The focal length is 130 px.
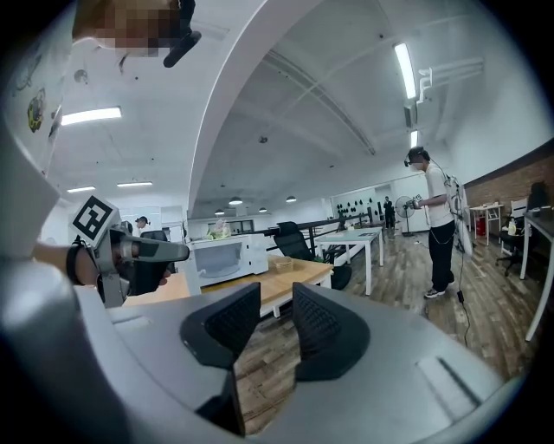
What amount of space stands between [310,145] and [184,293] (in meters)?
4.407

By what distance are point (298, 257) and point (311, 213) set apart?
4.029 m

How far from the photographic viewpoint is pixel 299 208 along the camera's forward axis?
5.453 meters

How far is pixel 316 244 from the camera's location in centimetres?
207.9

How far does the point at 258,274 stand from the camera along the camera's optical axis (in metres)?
0.778

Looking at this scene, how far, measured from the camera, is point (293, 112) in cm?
242.4

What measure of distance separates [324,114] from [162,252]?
12.106 feet

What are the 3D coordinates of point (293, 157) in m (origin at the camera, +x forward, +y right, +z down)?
(4.250, 0.594, -2.133)

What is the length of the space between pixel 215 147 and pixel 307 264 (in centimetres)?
363.6

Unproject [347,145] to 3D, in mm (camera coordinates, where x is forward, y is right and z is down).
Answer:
(3779, 2412, -2512)

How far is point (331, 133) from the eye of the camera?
10.448ft

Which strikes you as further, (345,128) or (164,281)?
(345,128)

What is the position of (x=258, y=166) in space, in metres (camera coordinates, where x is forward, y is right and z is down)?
(4.384, -0.645, -1.865)

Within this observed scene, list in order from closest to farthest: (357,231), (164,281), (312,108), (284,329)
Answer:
1. (164,281)
2. (284,329)
3. (357,231)
4. (312,108)

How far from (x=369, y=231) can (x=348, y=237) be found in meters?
0.452

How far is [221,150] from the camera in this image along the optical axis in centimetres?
322.3

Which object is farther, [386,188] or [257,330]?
[386,188]

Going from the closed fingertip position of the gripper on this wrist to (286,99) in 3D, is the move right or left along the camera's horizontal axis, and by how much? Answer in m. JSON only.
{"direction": "right", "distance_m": 0.197}

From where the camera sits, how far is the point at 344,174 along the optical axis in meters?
4.746

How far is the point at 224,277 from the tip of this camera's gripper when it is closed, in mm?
696

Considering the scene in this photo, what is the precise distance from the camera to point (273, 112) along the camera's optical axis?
2.388m

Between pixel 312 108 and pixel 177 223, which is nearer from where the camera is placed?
pixel 312 108

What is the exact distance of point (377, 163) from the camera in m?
4.086

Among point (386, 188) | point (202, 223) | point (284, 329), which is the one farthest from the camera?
point (202, 223)

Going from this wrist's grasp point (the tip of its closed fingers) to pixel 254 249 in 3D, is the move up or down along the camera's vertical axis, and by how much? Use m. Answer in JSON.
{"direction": "down", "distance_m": 0.131}

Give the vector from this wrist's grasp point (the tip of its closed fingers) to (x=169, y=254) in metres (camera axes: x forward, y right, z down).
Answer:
(0.045, -0.146, -0.003)

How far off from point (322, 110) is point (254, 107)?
153.1cm
